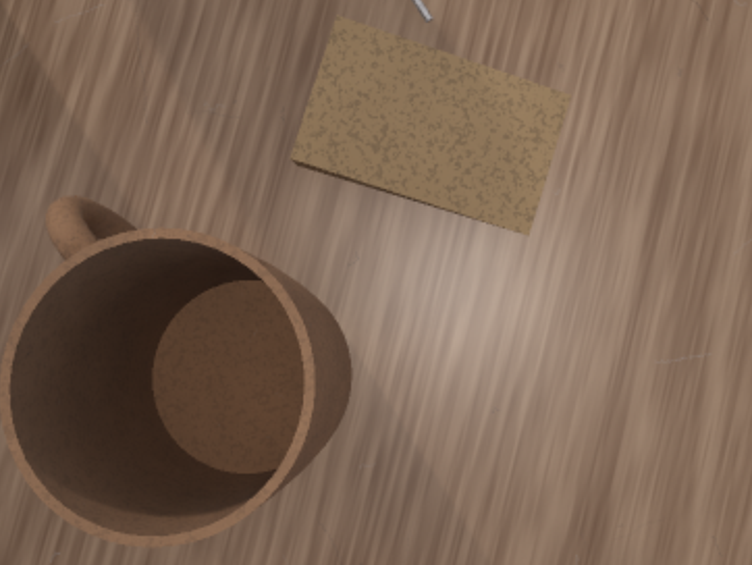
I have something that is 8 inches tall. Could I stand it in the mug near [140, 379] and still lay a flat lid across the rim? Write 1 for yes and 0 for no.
0
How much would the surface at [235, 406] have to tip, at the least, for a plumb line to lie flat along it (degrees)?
90
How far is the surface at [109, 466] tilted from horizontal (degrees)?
89
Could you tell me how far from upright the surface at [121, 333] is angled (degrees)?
2
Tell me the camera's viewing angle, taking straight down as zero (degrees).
7
